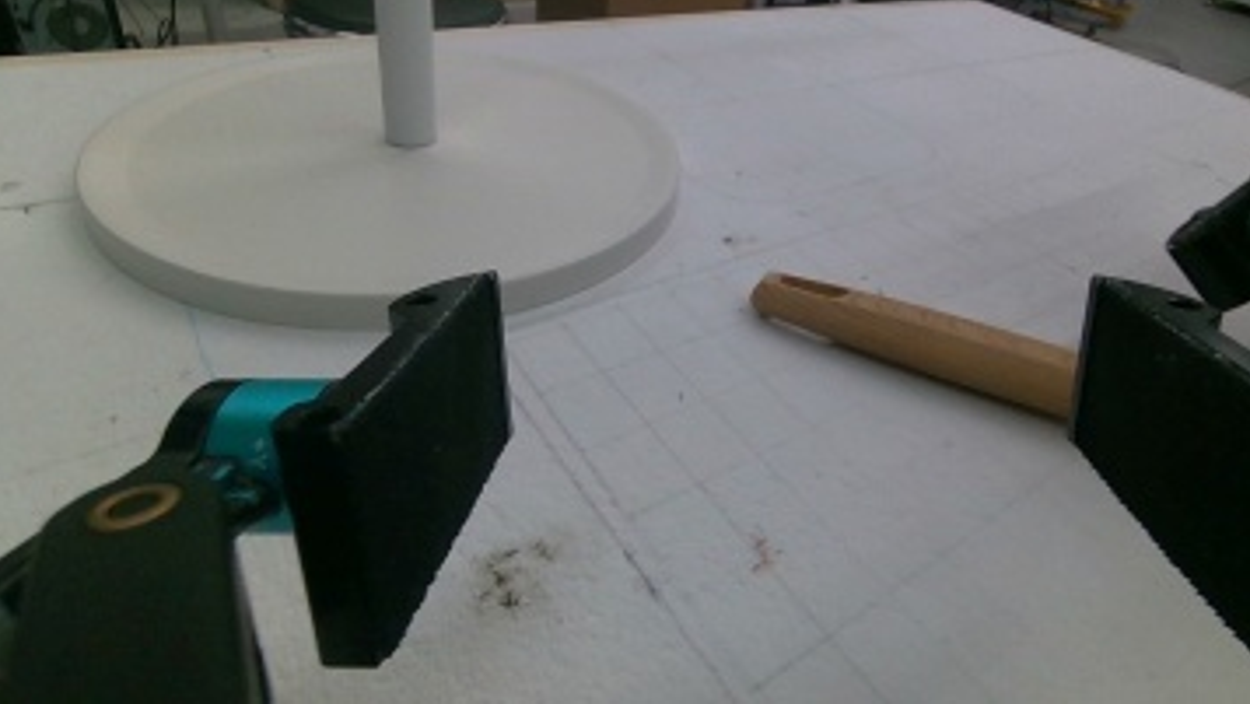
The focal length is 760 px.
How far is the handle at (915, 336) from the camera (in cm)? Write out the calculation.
True span ≈ 1.9 cm
Edge pixels: (905, 369), (925, 309)
Span in pixels = sqrt((925 - 905)^2 + (369 - 309)^2) = 63 px
Depth = focal length * true span / span in pixels = 760 * 1.9 / 63 = 22.9 cm
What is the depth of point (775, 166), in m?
0.35
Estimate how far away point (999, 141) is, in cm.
41.7
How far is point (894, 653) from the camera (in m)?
0.16
